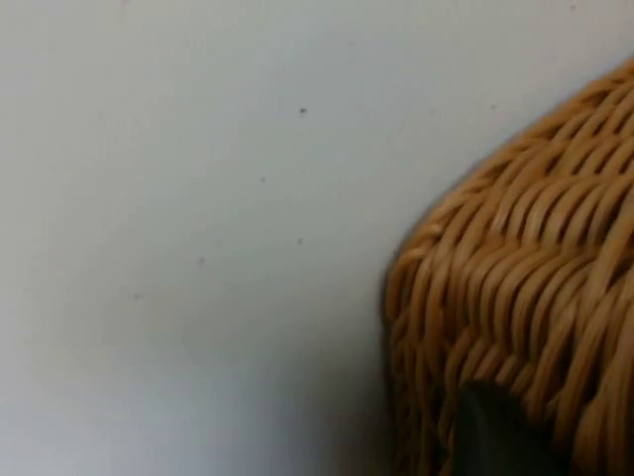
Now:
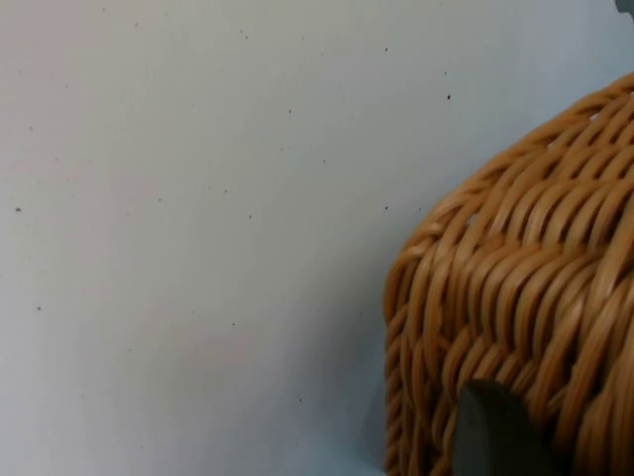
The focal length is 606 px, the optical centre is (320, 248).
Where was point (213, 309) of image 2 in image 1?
hidden
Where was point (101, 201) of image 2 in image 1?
[381, 102]
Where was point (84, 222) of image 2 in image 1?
[361, 128]
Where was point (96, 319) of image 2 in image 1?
[356, 252]
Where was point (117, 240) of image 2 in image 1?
[389, 155]
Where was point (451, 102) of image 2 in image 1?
out of view
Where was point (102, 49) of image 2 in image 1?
out of view
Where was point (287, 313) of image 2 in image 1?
hidden
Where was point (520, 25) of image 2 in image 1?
out of view
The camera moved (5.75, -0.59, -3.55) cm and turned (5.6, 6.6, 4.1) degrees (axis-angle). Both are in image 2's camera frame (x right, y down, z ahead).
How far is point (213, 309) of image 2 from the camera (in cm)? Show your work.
Match in image 1: hidden, so can't triangulate
Depth by eye: about 21.2 cm
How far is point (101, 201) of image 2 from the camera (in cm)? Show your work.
Match in image 1: (381, 102)
Lens distortion: small
Without the rotation = (381, 102) rotated by (-5.6, -6.6, -4.1) degrees = (302, 162)
Parallax in x = 302 - 101 = 201 px
Pixels from centre = 302 - 320 = -18 px
Depth = (focal length * move right - pixels from centre * move ahead) / parallax = (606 * 5.75 - (-18) * (-3.55)) / 201 = (3484.5 - 63.9) / 201 = 3420.6 / 201 = 17.0 cm
